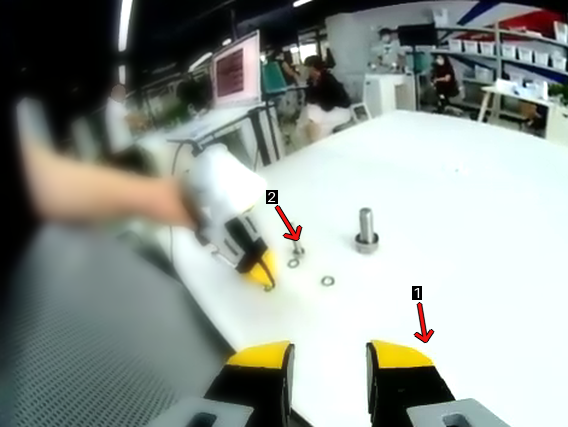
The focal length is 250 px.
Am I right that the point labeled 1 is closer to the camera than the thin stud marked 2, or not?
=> Yes
